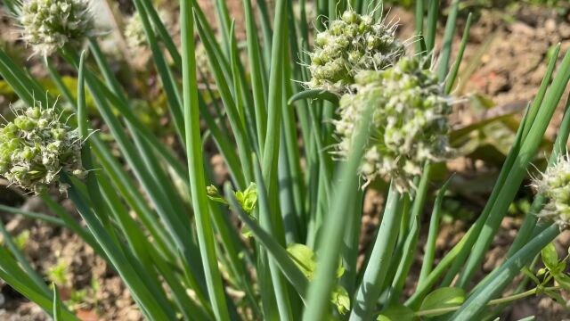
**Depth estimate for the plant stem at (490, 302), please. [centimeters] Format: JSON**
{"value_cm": 42.1}

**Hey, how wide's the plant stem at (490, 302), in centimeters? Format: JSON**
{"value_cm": 0.2}

